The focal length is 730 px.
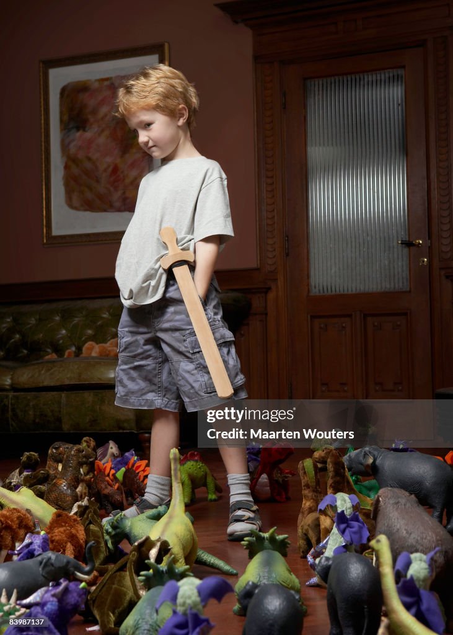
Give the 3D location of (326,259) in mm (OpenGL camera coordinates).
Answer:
(592, 342, -4305)

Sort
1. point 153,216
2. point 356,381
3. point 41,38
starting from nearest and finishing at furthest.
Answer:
point 153,216 < point 356,381 < point 41,38

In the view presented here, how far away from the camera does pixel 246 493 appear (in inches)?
72.0

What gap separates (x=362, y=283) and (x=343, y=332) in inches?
12.0

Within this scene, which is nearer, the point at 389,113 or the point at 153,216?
the point at 153,216

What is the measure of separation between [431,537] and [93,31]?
4462mm

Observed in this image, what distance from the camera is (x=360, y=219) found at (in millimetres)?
4250

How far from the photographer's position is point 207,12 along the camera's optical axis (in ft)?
14.7

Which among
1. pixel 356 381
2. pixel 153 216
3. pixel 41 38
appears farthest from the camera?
pixel 41 38

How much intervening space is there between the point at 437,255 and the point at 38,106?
276 centimetres

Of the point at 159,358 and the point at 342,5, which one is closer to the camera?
the point at 159,358

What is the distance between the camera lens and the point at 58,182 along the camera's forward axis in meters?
4.77

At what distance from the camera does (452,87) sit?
402cm

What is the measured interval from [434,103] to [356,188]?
0.62 meters

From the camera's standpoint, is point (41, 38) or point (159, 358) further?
point (41, 38)

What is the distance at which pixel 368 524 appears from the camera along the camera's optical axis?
1436mm

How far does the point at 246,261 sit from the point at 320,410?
3.20ft

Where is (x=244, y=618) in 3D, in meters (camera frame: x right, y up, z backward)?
(0.03, -0.46, -1.11)

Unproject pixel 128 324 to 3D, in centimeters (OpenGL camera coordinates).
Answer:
(-26, -2, -195)

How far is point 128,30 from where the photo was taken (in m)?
4.66

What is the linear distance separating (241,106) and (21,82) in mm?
1582

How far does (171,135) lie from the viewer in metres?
1.92

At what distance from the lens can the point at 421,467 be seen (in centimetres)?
143
